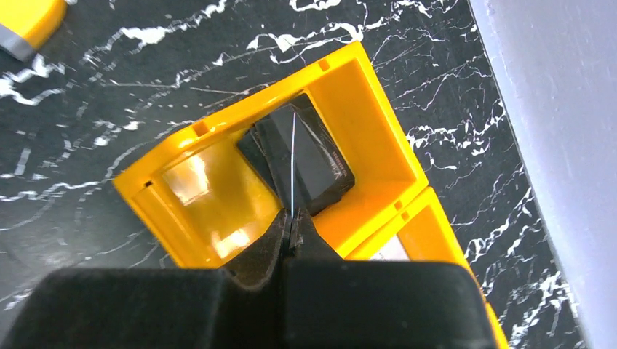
Checking: how far is point (197,15) from my camera right now (cm)? -> 24.5 cm
Quick one: depth of point (95,224) (cm)? -> 21.5 cm
What's the straight distance from point (95,224) over to point (197,15) (cm)? -> 17.3 cm
I need the actual distance from point (220,118) to point (470,182), not the on-screen one. Report lengths in cm. -> 31.6 cm
In terms of depth, which comes first from the camera: point (470,182) or point (127,214)? -> point (127,214)
Could you estimate how far point (220,118) is from the camera (cm)? -> 17.5 cm
is point (295,27) closer than 70 cm to the camera -> yes
Please tell me the depth of point (512,292) as seen from the camera. Report lengths in cm. -> 40.6 cm
